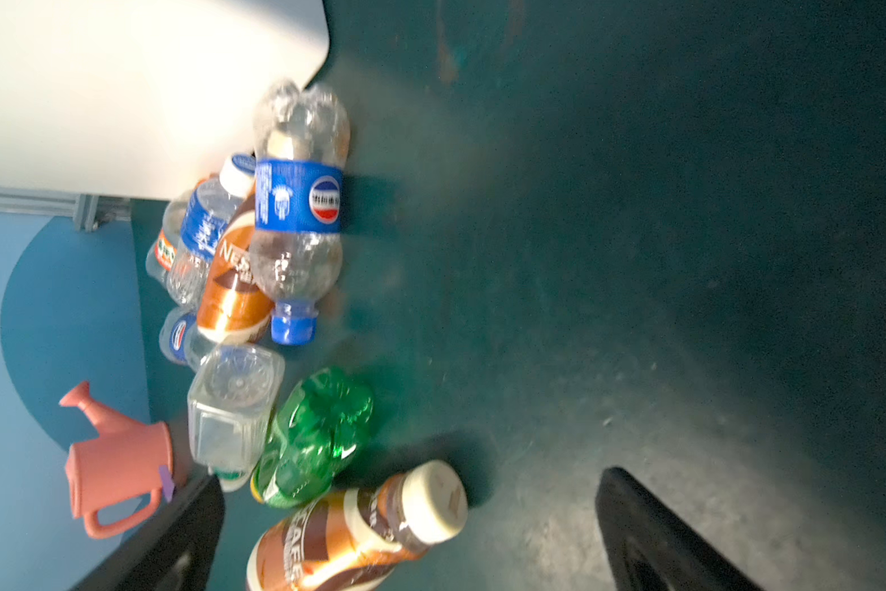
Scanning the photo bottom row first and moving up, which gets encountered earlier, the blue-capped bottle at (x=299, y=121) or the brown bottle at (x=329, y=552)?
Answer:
The brown bottle
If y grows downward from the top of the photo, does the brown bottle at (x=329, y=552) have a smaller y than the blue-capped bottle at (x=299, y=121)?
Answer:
No
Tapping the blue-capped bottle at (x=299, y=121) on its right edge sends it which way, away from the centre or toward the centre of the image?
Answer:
Away from the centre
